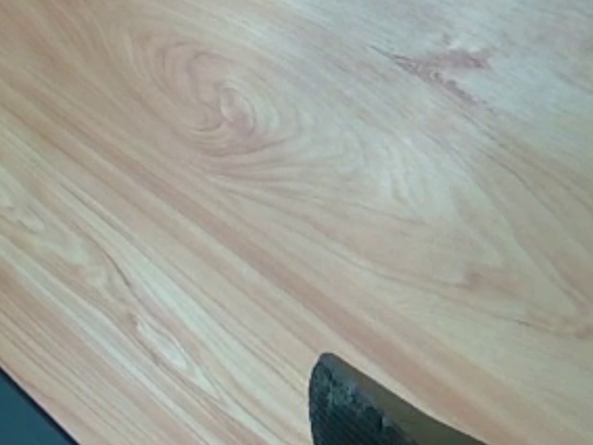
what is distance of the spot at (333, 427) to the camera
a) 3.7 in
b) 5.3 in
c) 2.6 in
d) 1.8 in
b
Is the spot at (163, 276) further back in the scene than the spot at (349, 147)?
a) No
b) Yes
b
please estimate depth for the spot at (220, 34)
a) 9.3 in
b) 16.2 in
a
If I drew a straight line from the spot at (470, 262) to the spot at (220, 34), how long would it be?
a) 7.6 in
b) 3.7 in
b
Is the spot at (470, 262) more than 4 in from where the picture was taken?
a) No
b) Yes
b
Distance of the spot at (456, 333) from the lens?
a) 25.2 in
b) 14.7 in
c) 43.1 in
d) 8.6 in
d
